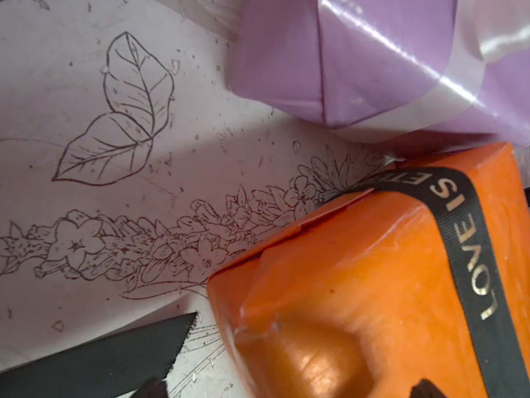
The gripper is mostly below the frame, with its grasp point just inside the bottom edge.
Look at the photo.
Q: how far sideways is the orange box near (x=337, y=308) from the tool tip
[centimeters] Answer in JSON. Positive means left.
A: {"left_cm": -1.4}
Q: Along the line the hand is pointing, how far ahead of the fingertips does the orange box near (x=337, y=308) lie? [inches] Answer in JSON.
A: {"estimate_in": 0.5}
